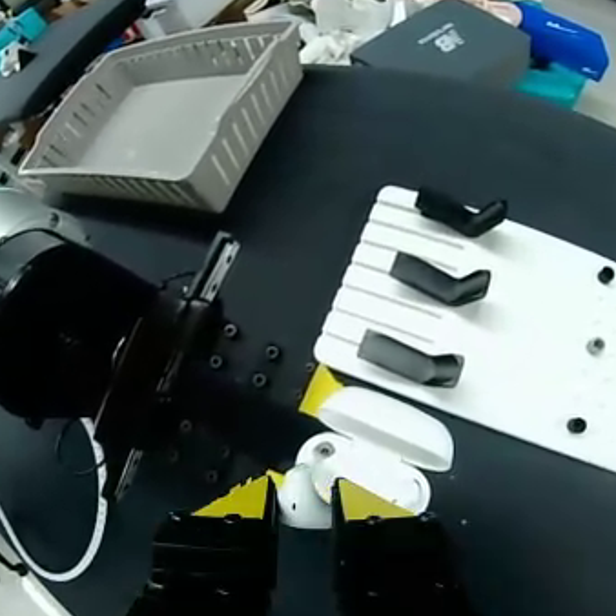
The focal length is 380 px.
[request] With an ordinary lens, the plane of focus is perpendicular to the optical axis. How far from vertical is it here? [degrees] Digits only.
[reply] 66
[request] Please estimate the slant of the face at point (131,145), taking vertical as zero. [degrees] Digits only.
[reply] 90
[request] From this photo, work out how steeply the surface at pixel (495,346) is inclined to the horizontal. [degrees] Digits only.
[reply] 2
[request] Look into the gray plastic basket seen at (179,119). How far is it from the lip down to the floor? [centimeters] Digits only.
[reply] 7.9
